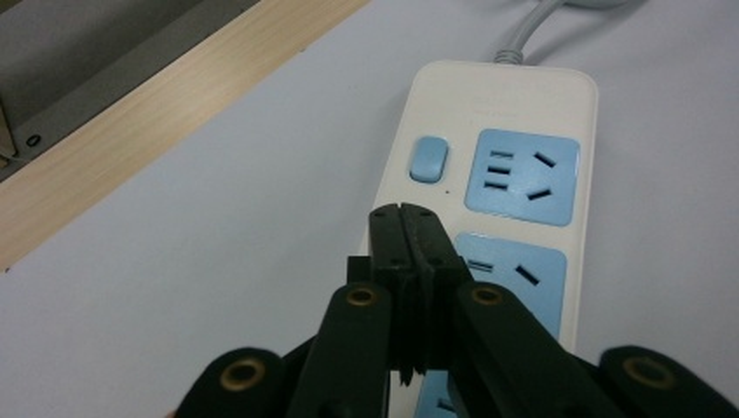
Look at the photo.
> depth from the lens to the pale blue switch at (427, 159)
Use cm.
14.1 cm
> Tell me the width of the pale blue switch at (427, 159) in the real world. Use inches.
0.4 in
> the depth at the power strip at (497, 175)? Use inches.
5.3 in
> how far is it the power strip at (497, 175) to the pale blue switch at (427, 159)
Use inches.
1.0 in
